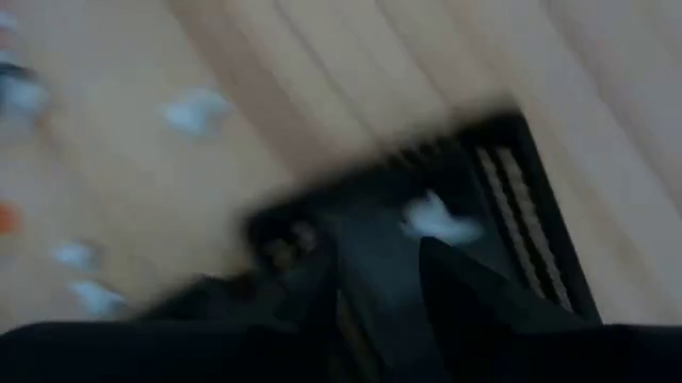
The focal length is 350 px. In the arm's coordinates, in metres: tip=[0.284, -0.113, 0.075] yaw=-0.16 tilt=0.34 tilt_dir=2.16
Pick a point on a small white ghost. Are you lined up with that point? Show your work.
Small white ghost: at (458, 230)
Where the gripper would land: (396, 212)
Gap right in the picture ≈ 0.030 m
Gap up in the picture ≈ -0.004 m
Picture right, in the arm's axes = (cos(yaw), sin(yaw)) = (cos(-0.16), sin(-0.16)) = (0.987, -0.159)
Picture up, in the arm's axes = (-sin(yaw), cos(yaw)) = (0.159, 0.987)
Move = gap right × picture right + gap up × picture up = 0.030 × (0.987, -0.159) + (-0.004) × (0.159, 0.987) = (0.029, -0.009) m
Target = tip + move = (0.284, -0.113) + (0.029, -0.009) = (0.313, -0.122) m
Length of the move = √(0.029² + (-0.009)²) = 0.030 m
Lined up (within 0.02 m)? 0.030 ≥ 0.02, so no
